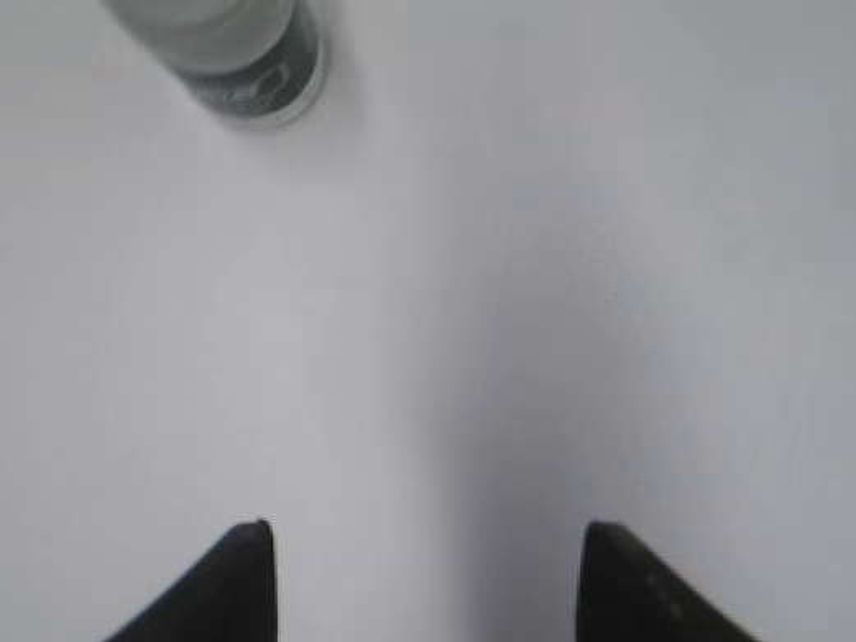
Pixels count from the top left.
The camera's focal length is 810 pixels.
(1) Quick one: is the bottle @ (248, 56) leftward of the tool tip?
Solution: yes
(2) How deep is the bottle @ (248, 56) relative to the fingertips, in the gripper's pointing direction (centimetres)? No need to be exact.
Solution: 18 centimetres.
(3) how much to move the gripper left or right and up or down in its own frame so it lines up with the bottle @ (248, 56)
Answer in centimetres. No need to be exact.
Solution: Left: 6 centimetres, up: 7 centimetres.
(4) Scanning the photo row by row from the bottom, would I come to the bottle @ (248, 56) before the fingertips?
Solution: No.
